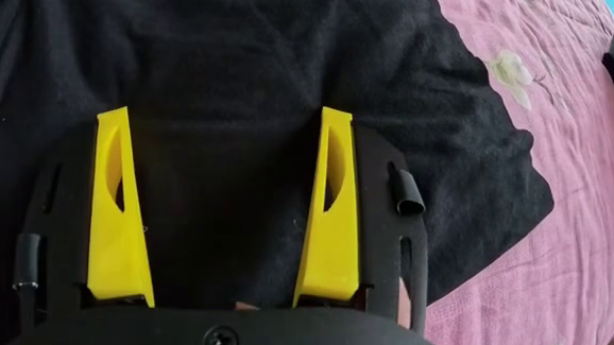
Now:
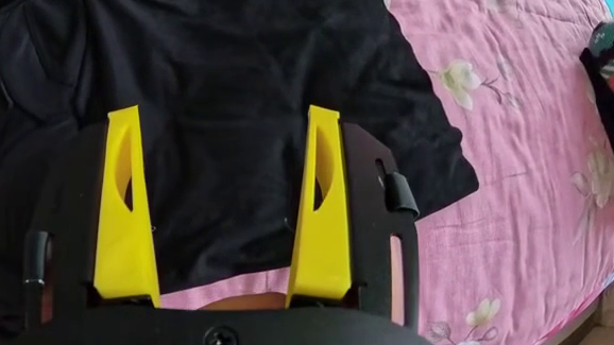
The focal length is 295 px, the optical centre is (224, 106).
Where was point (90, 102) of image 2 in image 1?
[11, 84]
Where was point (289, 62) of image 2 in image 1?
[303, 38]
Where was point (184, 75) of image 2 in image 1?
[147, 52]
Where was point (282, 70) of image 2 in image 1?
[293, 49]
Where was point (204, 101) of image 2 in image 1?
[175, 88]
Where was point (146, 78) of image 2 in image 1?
[92, 55]
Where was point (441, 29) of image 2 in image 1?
[479, 16]
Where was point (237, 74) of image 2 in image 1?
[227, 52]
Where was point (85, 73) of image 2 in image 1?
[9, 45]
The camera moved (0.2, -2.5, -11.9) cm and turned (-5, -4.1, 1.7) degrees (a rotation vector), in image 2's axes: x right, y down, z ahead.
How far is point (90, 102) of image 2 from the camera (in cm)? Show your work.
Same point in image 1: (11, 84)
Lens distortion: too large to triangulate
Depth ~ 32.6 cm
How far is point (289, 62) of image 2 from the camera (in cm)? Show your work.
Same point in image 1: (303, 38)
Lens distortion: small
With the camera's turn undone = (303, 38) rotated by (5, 4.1, -1.7) degrees = (326, 6)
Parallax in y = 6 - 62 = -56 px
Pixels from centre = 6 - 106 = -100 px
Depth = (focal length * move down - pixels from centre * move ahead) / parallax = (295 * (-2.5) - (-100) * (-11.9)) / (-56) = (-737.5 - 1190) / (-56) = -1927.5 / (-56) = 34.4 cm
